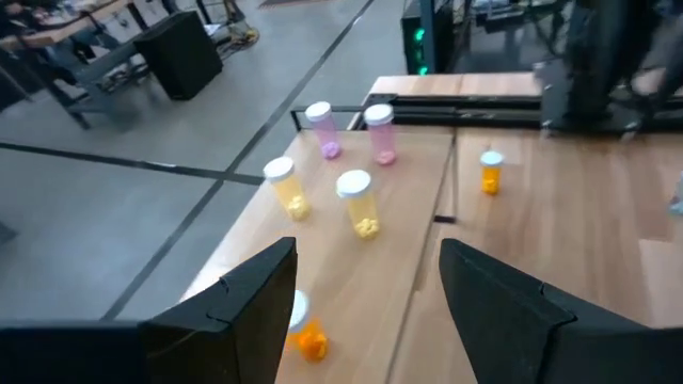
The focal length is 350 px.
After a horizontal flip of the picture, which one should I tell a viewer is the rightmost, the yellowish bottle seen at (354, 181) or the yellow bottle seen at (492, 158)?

The yellowish bottle

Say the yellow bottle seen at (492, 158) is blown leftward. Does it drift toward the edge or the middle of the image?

The middle

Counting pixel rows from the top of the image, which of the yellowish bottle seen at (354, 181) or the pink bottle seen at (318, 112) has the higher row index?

The yellowish bottle

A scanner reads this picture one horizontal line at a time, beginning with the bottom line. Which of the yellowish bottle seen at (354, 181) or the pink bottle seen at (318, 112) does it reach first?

The yellowish bottle

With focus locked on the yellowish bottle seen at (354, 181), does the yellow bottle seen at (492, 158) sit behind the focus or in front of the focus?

Behind the focus

